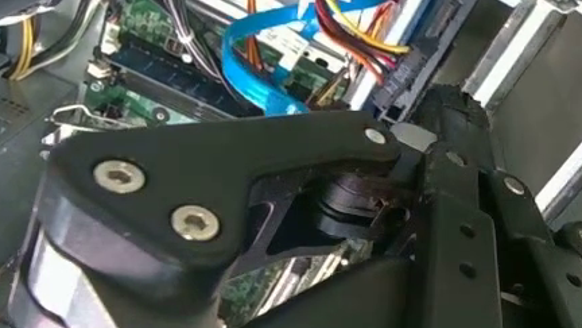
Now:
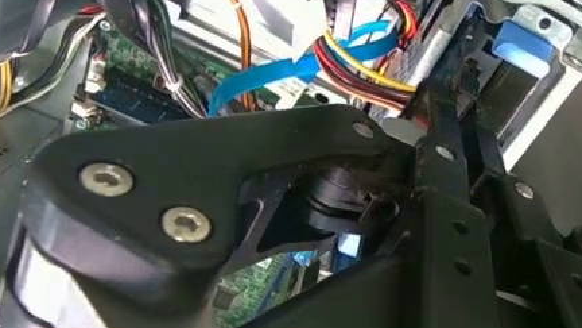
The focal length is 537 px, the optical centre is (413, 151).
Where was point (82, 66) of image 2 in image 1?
[98, 31]
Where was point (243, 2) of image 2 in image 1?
out of view
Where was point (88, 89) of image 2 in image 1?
[104, 50]
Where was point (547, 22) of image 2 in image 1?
out of view
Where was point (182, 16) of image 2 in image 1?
out of view
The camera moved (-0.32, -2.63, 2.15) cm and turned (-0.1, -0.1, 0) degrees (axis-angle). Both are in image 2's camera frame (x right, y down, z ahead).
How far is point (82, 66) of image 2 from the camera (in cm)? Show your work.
Same point in image 1: (98, 31)
Lens distortion: small
Without the rotation = (98, 31) rotated by (0.1, 0.1, 0) degrees = (99, 30)
Disparity in y = 30 - 66 = -36 px
Pixels from centre = 30 - 151 = -121 px
Depth = (focal length · move down - pixels from centre · move ahead) / disparity = (537 · (-2.63) - (-121) · 2.15) / (-36) = (-1412.31 - (-260.15)) / (-36) = -1152.16 / (-36) = 32.0 cm
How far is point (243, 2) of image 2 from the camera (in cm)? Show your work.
Same point in image 1: out of view, so can't triangulate
Estimated depth ≈ 30.2 cm
